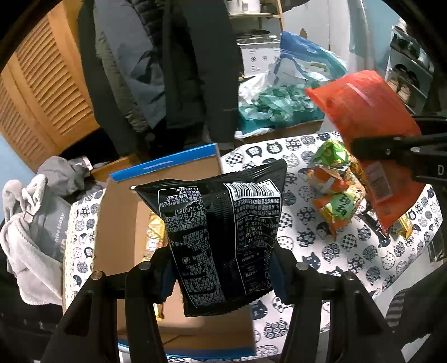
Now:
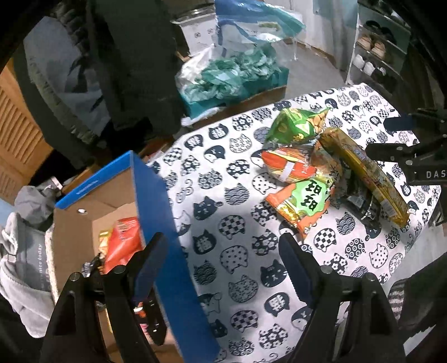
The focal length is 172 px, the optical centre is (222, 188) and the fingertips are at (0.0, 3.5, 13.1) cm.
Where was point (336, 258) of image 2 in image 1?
[356, 258]
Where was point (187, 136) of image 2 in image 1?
[247, 145]
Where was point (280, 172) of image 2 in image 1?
[323, 184]
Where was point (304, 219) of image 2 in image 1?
[337, 222]
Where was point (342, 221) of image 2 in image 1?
[362, 231]
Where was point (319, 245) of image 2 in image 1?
[344, 245]
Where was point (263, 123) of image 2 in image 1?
[308, 147]
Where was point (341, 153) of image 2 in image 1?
[364, 179]
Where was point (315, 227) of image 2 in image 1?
[342, 232]
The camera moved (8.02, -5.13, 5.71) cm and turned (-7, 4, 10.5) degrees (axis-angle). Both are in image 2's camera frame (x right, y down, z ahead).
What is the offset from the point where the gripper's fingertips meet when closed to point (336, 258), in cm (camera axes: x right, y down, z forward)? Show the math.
In image 1: (356, 258)
Lens distortion: significant, but it mostly cancels in the depth
With the camera's turn undone = (356, 258) rotated by (7, -4, -10.5) degrees = (342, 210)
Shift in y = 210 - 258 = -48 px
Pixels from centre = 210 - 188 = 22 px
Depth = (focal length · move down - pixels from centre · move ahead) / shift = (172 · (-5.13) - 22 · 5.71) / (-48) = (-882.36 - 125.62) / (-48) = -1007.98 / (-48) = 21.0 cm
Right of the camera ≈ 18.1 cm
Down from the camera ≈ 11.2 cm
Offset = (right, down, depth) - fingertips = (18.1, 11.2, 21.0) - (0.0, 3.5, 13.1) = (18.1, 7.7, 7.9) cm
Between the fingers? no
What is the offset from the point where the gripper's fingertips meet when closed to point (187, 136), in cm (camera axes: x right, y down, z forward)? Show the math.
In image 1: (247, 145)
Lens distortion: too large to triangulate
Estimated depth ≈ 32.6 cm
Right of the camera ≈ -7.1 cm
Down from the camera ≈ -10.4 cm
Offset = (right, down, depth) - fingertips = (-7.1, -10.4, 32.6) - (0.0, 3.5, 13.1) = (-7.1, -13.9, 19.5) cm
Between the fingers? no
